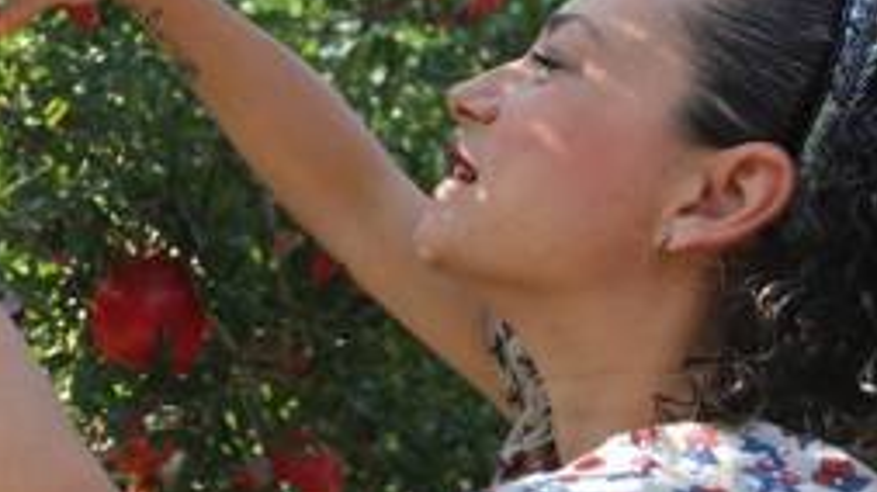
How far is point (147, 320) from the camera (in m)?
1.706
